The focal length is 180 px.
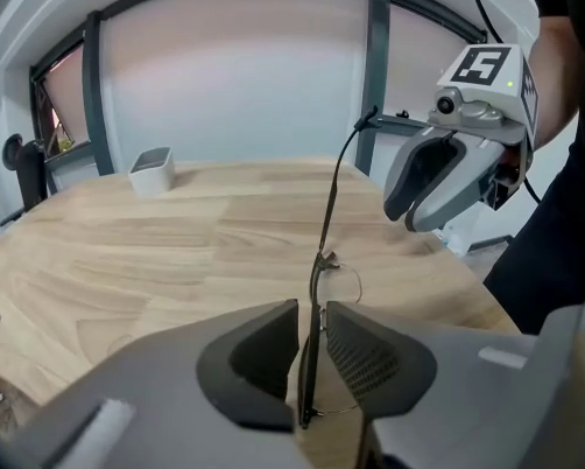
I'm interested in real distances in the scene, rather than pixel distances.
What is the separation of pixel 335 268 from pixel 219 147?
3.403ft

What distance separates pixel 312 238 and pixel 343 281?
75mm

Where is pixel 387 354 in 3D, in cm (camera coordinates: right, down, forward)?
(3.4, 4.6, 5.4)

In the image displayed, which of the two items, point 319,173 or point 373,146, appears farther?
point 373,146

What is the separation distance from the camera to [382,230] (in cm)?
23.6

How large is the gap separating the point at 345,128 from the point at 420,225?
102.4cm

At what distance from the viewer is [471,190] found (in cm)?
9.0

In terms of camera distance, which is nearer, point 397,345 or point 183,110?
point 397,345

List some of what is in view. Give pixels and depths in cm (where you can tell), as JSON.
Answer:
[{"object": "counter", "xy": [159, 260], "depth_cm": 19.1}, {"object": "glasses", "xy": [322, 260]}]

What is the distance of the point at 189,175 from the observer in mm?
461

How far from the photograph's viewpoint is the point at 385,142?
0.92 metres

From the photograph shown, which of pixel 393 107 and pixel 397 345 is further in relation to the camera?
pixel 393 107

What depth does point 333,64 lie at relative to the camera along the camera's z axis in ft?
2.21

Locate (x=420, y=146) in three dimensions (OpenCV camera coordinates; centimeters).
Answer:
(12.8, -8.7, 13.6)

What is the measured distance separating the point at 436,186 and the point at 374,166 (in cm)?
107.3

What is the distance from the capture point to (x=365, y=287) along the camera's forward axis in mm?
162

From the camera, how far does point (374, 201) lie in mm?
309

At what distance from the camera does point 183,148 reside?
91.2 centimetres
